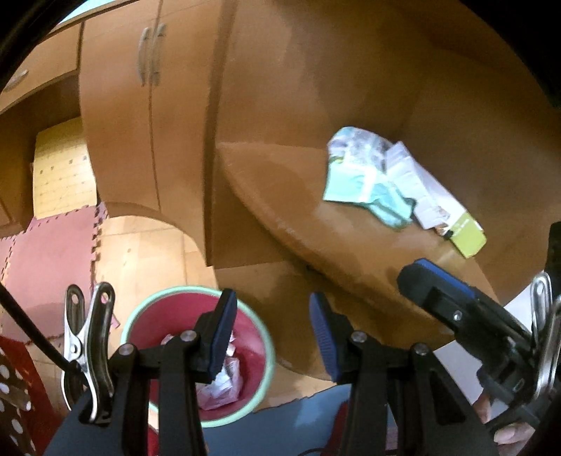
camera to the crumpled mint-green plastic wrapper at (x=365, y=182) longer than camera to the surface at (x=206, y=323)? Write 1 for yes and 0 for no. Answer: 1
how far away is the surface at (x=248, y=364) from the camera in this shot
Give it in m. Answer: 0.429m.
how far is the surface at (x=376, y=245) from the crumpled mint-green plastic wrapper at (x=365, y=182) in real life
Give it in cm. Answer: Close to 7.1cm.
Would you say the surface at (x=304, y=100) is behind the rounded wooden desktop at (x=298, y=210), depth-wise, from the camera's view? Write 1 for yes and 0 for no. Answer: 1
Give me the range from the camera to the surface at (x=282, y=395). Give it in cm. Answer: Depth: 43.8cm.
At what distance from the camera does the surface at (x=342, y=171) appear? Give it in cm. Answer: Approximately 22.4cm.
